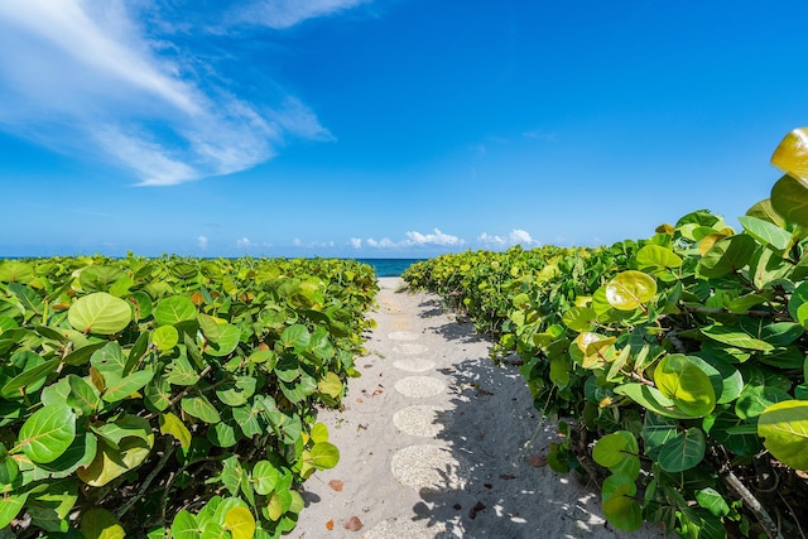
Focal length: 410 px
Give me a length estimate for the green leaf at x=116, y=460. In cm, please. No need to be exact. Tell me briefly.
I'd put the green leaf at x=116, y=460 at 18 cm.

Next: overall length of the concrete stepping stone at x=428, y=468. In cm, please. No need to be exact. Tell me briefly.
Around 43 cm long.

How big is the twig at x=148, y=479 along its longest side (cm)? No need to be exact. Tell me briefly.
I'd put the twig at x=148, y=479 at 26 cm.

